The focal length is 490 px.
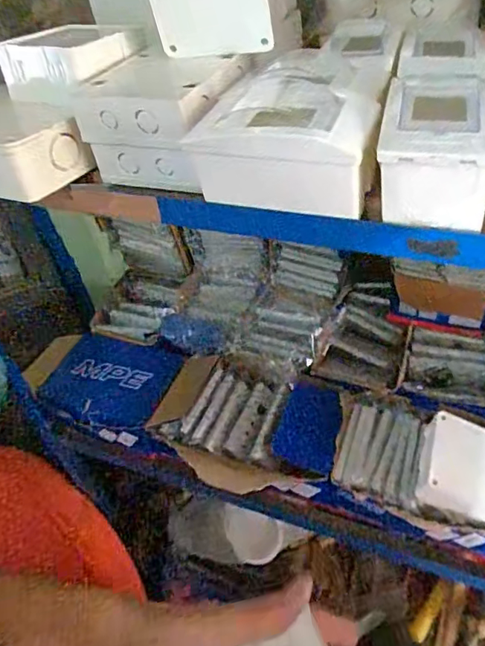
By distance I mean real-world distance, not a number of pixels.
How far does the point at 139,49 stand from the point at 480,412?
2.178 feet

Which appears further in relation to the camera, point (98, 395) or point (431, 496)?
point (98, 395)

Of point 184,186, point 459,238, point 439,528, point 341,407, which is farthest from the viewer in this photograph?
point 341,407

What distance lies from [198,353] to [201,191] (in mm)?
510

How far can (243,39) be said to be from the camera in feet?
1.584

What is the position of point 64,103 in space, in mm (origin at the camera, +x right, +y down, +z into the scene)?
(-159, -200, 423)

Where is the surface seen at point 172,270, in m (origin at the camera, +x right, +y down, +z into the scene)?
(-0.139, -0.121, 1.037)

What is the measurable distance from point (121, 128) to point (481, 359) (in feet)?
2.160

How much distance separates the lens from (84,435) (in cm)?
86.4

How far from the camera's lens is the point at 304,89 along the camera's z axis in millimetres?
333

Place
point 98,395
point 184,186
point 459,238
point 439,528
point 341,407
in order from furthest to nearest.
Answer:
point 98,395
point 341,407
point 439,528
point 184,186
point 459,238

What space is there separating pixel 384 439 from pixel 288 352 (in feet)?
0.699

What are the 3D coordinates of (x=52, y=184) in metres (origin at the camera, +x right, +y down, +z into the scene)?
(-0.158, -0.120, 0.412)

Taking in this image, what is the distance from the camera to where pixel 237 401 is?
2.737ft

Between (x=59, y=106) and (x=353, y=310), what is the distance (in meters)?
0.640

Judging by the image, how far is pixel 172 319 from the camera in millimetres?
933

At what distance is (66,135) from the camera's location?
409mm

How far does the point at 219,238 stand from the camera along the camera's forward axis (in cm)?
94.8

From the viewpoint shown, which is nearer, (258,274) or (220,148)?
(220,148)

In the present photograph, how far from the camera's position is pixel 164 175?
39.7 centimetres

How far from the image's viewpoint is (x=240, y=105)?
0.338 m

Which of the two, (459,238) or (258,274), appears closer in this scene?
(459,238)

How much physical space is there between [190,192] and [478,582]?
615 millimetres
